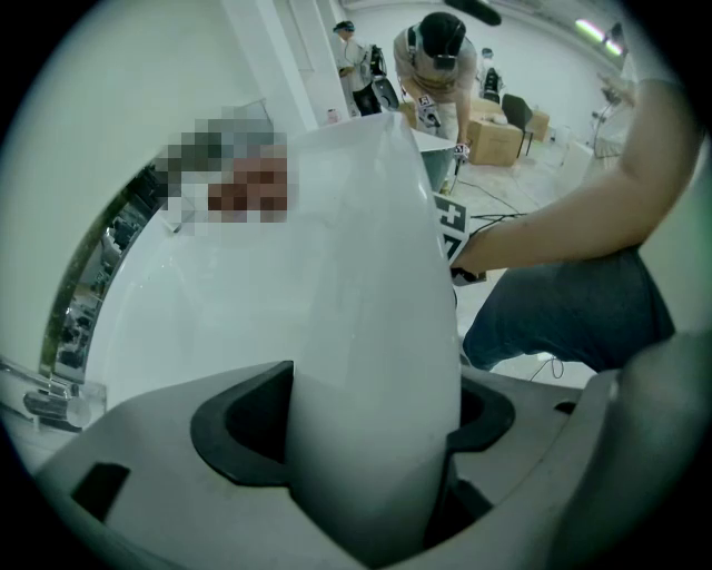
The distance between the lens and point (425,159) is 0.408 m.
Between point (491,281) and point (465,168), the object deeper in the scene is point (465,168).
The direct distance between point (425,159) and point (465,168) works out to 1.550 m.
